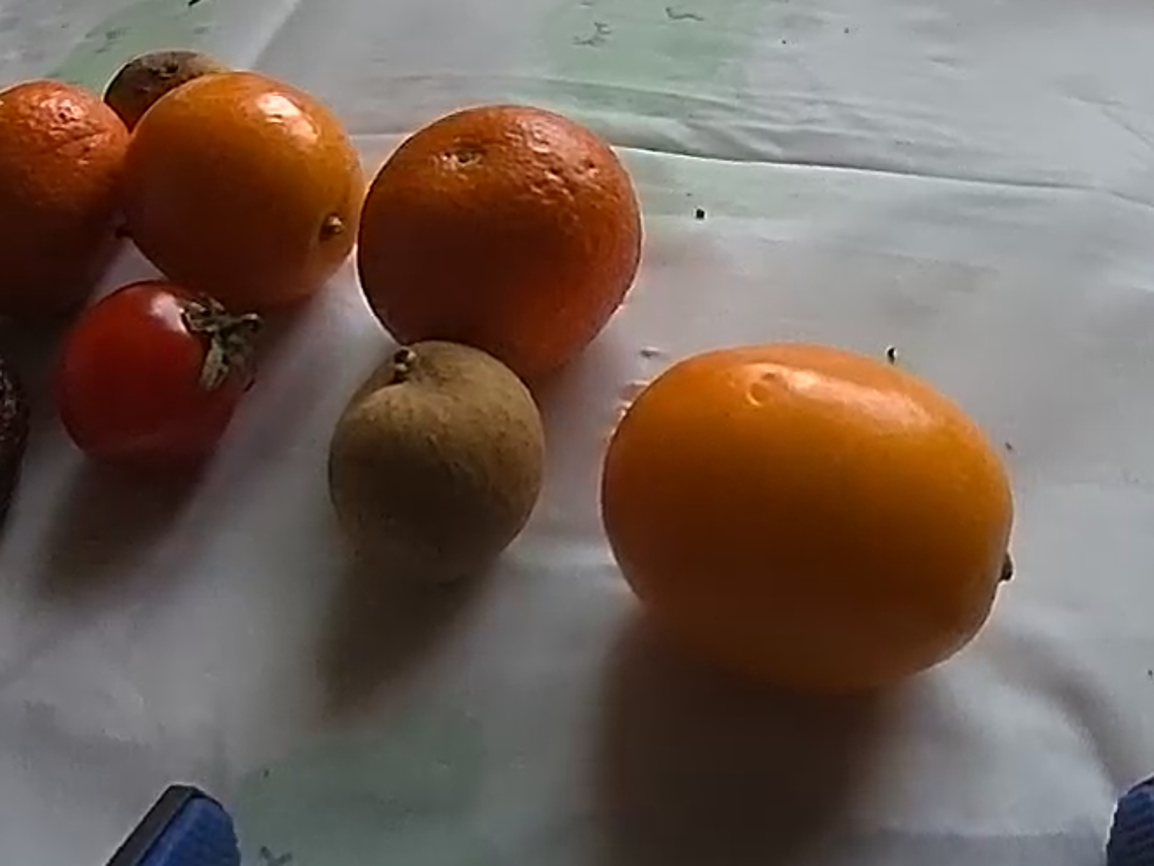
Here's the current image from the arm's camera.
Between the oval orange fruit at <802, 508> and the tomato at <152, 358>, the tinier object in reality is the tomato.
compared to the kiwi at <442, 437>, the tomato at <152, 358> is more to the left in this shot.
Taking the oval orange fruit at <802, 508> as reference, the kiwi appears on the left side in the photo.
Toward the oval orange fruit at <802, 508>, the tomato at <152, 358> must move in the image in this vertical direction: down.
